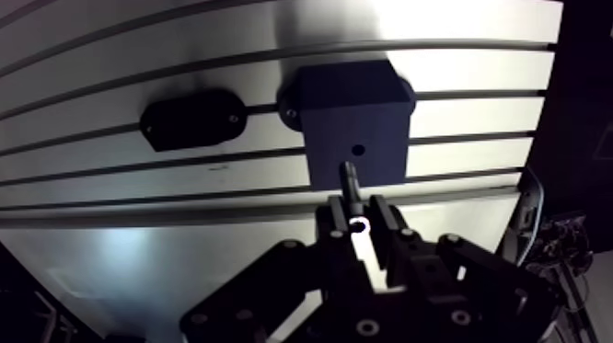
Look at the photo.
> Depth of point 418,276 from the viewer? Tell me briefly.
0.104 metres, roughly.
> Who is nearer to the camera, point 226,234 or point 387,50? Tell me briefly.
Point 387,50, it seems.
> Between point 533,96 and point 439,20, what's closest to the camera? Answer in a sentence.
Point 439,20 is the nearer one.
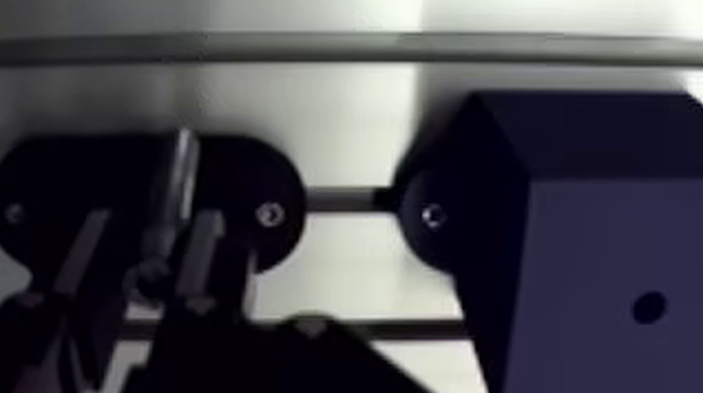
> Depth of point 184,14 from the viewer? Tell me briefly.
0.244 metres, roughly.
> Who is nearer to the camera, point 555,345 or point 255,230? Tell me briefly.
Point 555,345, it seems.
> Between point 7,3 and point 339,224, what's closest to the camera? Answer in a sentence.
Point 7,3 is the nearer one.
